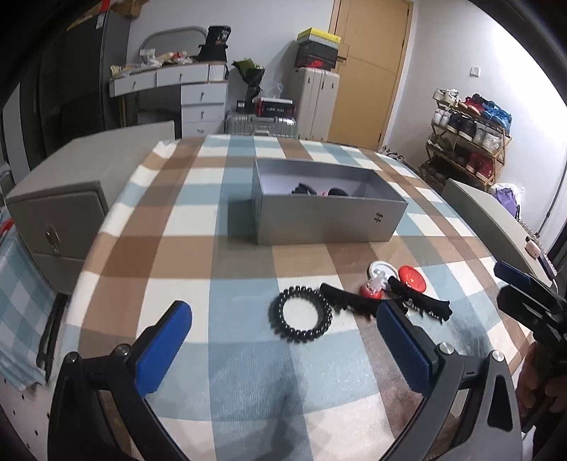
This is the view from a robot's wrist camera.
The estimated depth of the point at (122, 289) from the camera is sixteen centimetres.
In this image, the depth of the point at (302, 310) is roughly eighteen centimetres.
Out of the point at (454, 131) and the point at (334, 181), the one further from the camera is the point at (454, 131).
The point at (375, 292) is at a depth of twenty centimetres.
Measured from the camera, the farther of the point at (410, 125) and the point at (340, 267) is the point at (410, 125).
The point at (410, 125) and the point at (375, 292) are two hundred forty-two centimetres apart.
